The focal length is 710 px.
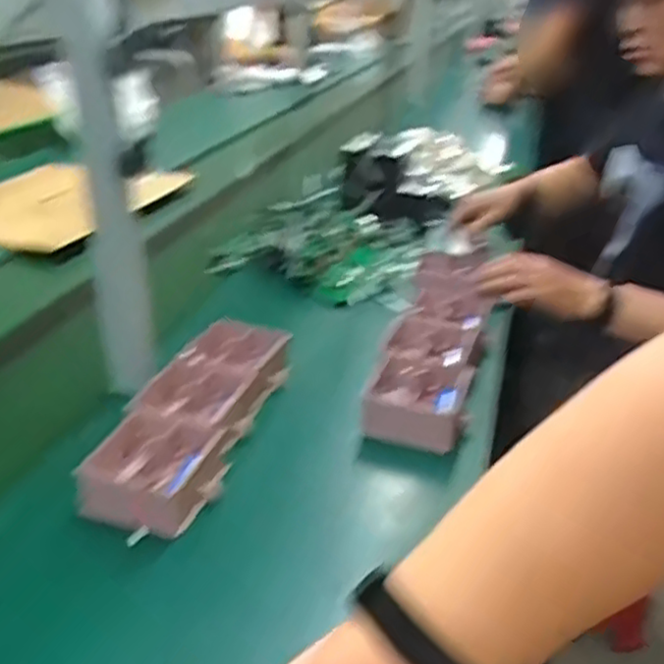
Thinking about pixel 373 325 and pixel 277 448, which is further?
pixel 373 325

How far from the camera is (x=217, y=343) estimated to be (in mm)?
847

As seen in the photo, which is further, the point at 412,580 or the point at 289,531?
the point at 289,531

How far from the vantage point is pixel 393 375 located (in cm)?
82.6

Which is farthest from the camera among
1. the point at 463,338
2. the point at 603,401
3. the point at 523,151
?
the point at 523,151

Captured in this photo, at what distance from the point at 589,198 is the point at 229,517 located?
92.1 cm

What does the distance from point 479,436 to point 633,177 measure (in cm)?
51.5

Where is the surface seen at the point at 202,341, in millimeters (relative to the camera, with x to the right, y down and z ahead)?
(-155, 11, 846)

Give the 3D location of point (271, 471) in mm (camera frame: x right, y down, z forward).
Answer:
(-65, 151, 761)

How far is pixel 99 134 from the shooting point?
710 mm

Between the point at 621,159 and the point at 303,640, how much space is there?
805 mm

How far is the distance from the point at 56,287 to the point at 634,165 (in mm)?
979

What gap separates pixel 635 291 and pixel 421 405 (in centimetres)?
32.9

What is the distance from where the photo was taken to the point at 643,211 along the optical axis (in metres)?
1.082

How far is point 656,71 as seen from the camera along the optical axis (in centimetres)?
104.6

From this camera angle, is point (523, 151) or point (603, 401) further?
point (523, 151)

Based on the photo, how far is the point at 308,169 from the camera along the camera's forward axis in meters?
2.268

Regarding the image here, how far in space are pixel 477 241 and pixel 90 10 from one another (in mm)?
695

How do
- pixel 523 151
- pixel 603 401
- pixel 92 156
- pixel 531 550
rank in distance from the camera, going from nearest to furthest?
pixel 531 550 < pixel 603 401 < pixel 92 156 < pixel 523 151

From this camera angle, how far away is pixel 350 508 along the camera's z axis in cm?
78.4

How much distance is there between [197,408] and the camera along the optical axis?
0.772 m

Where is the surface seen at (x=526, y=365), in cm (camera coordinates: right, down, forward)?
(33.8, 5.9, 122.4)

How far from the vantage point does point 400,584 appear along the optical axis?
0.318 meters
